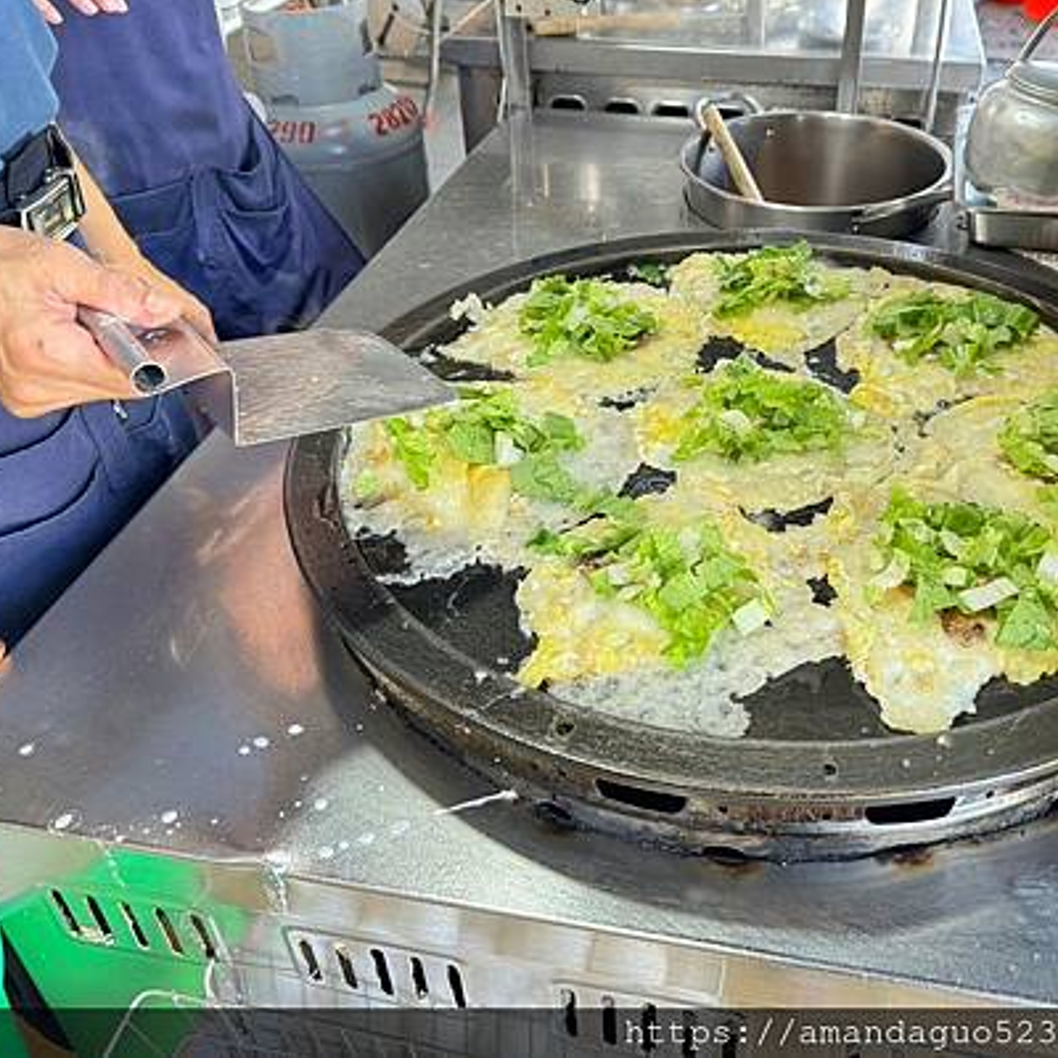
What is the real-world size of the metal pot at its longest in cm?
29 cm, roughly.
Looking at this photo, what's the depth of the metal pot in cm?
Roughly 174 cm from the viewpoint.
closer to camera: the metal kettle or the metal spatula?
The metal spatula is closer to the camera.
